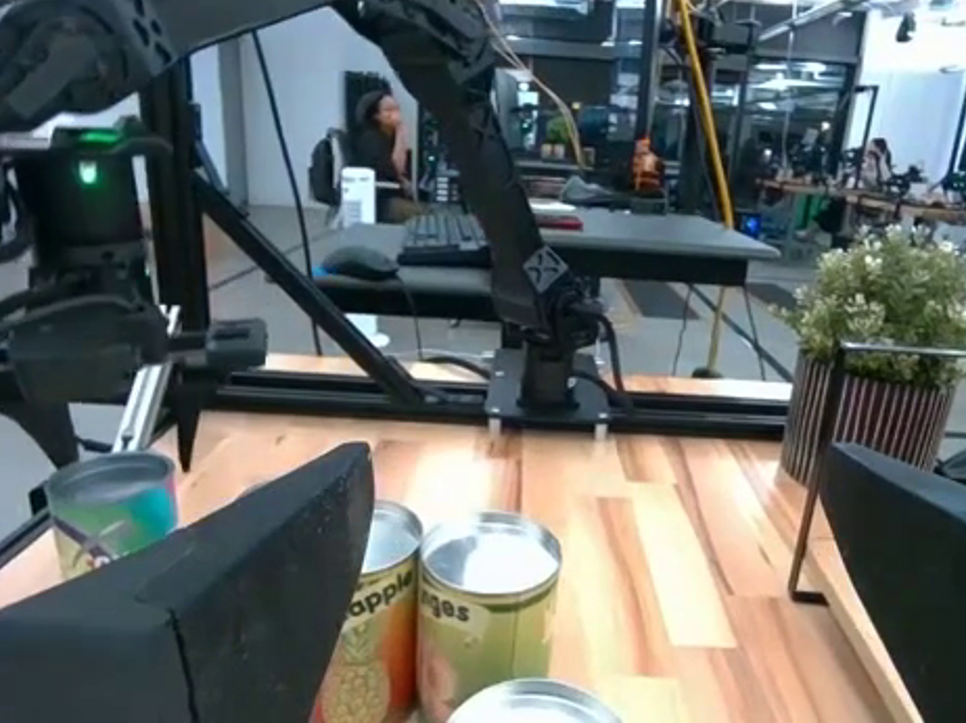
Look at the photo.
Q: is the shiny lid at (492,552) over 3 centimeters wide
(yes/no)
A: yes
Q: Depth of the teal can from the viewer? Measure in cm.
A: approximately 38.2 centimeters
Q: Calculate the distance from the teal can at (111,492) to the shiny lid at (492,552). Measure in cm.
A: approximately 23.0 centimeters
